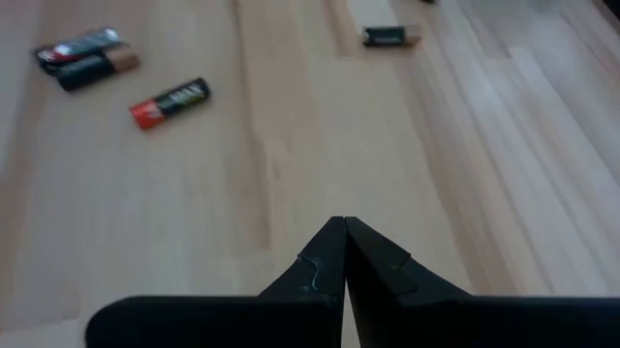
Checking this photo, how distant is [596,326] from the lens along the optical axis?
35mm

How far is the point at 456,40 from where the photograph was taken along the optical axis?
0.28 m

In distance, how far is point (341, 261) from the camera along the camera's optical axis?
7.1cm

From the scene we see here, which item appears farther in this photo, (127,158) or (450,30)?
(450,30)

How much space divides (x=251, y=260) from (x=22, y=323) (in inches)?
4.19

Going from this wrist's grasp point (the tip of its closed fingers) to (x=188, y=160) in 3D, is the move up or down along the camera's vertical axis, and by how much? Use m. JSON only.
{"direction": "up", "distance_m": 0.028}

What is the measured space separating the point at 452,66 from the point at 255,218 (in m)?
0.20

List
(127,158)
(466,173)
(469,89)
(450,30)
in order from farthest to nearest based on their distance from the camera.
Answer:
(450,30) > (469,89) > (466,173) > (127,158)

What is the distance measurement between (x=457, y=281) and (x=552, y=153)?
0.443 feet

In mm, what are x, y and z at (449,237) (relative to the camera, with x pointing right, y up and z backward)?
(84, -37, -192)

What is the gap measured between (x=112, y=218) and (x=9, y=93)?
0.11 metres

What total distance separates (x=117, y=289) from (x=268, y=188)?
9.3 cm

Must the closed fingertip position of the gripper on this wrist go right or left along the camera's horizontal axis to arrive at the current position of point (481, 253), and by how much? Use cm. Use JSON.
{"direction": "right", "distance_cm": 9.2}

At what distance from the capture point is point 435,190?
0.20 m

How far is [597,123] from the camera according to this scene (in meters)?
0.25

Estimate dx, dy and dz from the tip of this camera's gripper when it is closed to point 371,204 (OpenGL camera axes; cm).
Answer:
(2.6, 0.1, -8.5)

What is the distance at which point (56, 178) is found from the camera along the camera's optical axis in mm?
174

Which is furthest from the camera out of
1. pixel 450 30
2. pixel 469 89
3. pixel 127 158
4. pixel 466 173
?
pixel 450 30

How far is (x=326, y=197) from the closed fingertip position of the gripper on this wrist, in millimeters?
83

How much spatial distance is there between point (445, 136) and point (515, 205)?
6.5 cm

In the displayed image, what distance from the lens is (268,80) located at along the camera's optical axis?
0.23 m

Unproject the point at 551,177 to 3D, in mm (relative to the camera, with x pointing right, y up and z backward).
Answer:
(171, -1, -223)

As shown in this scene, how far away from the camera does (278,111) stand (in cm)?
21.5

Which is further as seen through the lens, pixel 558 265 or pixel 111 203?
pixel 558 265

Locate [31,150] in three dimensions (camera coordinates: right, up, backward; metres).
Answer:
(-0.162, 0.015, -0.179)

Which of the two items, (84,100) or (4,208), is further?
(84,100)

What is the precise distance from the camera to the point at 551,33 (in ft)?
0.98
